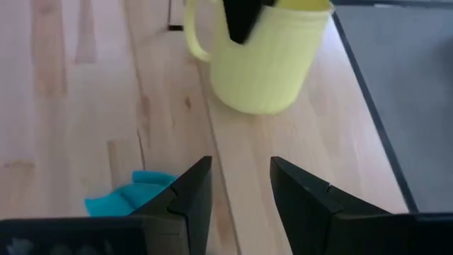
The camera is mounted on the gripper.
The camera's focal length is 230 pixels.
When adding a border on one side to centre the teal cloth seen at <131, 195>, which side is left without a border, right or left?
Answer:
Right
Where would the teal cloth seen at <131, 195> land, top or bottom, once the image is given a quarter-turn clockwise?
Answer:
Top
